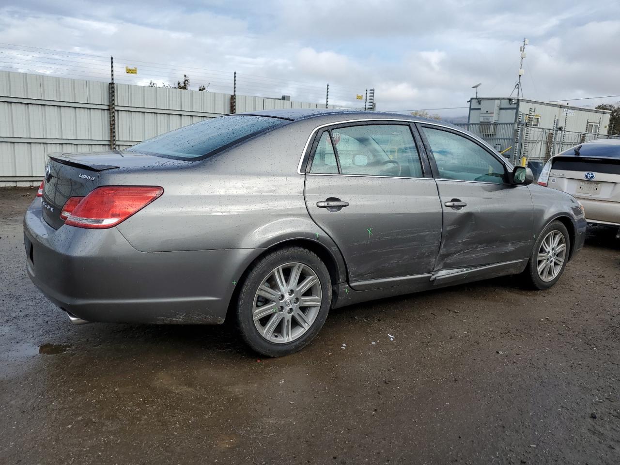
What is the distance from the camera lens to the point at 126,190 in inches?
108

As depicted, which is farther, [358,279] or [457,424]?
[358,279]

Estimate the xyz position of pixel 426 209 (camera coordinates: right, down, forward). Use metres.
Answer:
(0.86, -0.17, 3.83)

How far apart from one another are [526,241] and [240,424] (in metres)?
3.24

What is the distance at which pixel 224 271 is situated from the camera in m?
2.96

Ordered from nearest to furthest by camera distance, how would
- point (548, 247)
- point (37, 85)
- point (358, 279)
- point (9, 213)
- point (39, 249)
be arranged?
point (39, 249), point (358, 279), point (548, 247), point (9, 213), point (37, 85)

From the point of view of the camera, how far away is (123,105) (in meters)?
12.5

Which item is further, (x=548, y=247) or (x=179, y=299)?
(x=548, y=247)

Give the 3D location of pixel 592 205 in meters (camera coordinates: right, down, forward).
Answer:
(3.83, -0.37, 7.07)

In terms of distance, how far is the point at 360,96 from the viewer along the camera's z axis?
16531 mm

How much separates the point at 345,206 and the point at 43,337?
2215mm

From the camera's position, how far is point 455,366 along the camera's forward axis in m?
3.36

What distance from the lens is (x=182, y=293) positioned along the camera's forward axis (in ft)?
9.52

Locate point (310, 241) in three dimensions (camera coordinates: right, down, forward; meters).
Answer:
(0.00, 0.06, 3.28)

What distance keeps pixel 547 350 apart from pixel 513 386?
0.75 m

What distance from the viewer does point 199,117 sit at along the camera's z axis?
45.4 feet

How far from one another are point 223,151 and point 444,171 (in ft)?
6.02

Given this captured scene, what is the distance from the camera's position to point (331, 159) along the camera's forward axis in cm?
346

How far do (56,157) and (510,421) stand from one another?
10.2 ft

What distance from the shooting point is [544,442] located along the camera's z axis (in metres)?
2.55

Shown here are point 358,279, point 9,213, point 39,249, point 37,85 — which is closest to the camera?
point 39,249

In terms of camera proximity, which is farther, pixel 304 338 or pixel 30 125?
pixel 30 125

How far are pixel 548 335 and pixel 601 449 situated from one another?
154cm
